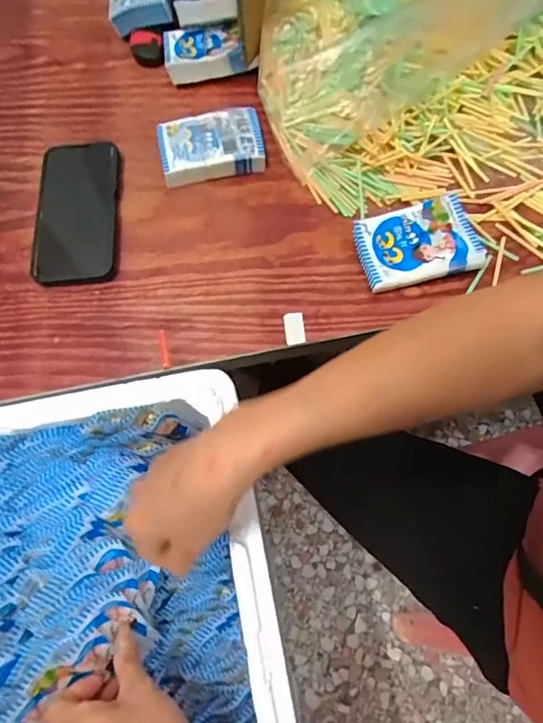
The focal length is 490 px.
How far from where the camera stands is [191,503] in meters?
0.30

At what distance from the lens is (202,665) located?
432 mm

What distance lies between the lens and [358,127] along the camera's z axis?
0.49m

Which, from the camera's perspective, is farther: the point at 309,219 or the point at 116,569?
the point at 309,219

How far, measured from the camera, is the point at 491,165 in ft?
1.63

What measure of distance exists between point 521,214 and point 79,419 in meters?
0.46

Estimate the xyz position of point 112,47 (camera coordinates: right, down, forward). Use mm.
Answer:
(-196, -388, 601)

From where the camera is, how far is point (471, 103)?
0.51 meters

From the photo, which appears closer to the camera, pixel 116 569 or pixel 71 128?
pixel 116 569

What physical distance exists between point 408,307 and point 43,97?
1.589ft

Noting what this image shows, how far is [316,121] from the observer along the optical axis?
19.37 inches

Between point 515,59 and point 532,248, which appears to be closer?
point 532,248

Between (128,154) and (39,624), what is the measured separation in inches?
17.80

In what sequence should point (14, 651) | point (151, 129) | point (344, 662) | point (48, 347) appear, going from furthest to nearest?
point (344, 662) → point (151, 129) → point (48, 347) → point (14, 651)

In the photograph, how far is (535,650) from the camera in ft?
1.30

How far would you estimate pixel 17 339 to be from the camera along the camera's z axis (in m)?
0.45

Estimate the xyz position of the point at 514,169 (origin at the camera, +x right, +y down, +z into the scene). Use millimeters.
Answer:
(246, -194, 492)

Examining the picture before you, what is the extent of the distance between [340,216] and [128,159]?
9.29 inches

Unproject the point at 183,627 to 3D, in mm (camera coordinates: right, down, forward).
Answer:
(-82, 247, 452)

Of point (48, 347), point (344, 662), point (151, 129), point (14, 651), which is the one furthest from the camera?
point (344, 662)

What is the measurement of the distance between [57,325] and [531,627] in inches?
19.42

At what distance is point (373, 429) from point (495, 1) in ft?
1.73

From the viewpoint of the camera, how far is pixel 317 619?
2.971ft
